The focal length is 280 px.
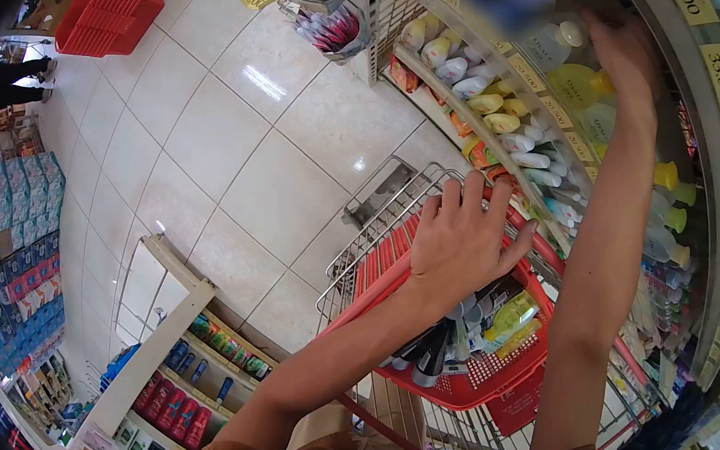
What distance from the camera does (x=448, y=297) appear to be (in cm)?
24.2

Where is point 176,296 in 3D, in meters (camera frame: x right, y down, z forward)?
(-0.718, 0.270, 0.875)

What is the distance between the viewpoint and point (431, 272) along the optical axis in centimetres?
25.3

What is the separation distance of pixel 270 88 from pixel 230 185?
38.0 cm

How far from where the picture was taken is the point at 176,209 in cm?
95.4

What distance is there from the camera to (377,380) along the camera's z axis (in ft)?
2.115

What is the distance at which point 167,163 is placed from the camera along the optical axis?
2.949 ft

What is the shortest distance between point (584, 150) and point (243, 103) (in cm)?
98.8

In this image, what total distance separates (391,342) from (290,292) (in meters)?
0.887

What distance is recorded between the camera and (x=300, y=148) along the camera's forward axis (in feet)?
3.004

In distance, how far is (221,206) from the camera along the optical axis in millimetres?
964

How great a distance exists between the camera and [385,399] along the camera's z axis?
0.591m

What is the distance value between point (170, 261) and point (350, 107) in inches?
36.33

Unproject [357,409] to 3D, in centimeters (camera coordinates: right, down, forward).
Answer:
(-0.7, 24.7, 31.3)

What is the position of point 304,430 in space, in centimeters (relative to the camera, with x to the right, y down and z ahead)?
(-11.9, 40.7, 43.3)

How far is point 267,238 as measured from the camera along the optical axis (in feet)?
3.283

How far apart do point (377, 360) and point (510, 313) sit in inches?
11.92

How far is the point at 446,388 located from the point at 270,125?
0.940m
